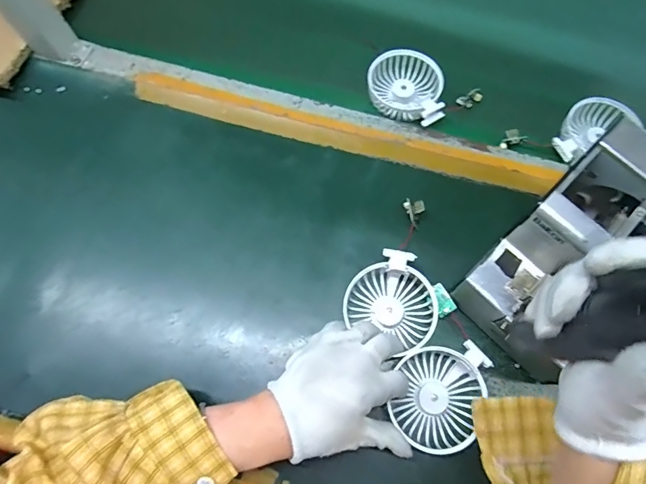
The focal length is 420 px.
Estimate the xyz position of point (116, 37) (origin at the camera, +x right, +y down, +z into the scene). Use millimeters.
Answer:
(-276, -277, 595)

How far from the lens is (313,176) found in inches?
19.24

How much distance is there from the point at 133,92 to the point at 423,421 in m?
0.496

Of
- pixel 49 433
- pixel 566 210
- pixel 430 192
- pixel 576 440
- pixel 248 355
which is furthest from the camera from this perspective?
pixel 430 192

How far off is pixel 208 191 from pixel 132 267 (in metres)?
0.111

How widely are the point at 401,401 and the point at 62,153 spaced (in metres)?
0.455

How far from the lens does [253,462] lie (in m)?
0.330

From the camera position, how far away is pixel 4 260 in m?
0.461

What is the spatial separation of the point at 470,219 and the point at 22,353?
467 millimetres

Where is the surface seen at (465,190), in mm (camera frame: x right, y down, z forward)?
(164, -59, 464)

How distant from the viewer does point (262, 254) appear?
17.99 inches

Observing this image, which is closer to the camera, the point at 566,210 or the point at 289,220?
the point at 566,210

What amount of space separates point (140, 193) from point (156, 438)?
0.260 metres

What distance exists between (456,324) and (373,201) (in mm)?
160

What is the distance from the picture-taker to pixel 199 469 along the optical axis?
1.072 feet

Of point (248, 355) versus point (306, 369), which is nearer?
point (306, 369)

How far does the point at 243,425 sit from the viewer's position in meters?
0.341

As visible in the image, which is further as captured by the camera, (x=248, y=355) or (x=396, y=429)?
(x=248, y=355)

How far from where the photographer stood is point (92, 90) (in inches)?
20.90

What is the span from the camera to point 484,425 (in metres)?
0.332

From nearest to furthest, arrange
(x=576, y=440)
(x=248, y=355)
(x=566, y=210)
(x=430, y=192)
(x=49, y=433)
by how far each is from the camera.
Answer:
(x=576, y=440)
(x=566, y=210)
(x=49, y=433)
(x=248, y=355)
(x=430, y=192)

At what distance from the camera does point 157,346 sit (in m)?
0.422

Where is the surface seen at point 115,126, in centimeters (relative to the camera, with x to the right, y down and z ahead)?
(-23.9, -13.5, 51.2)
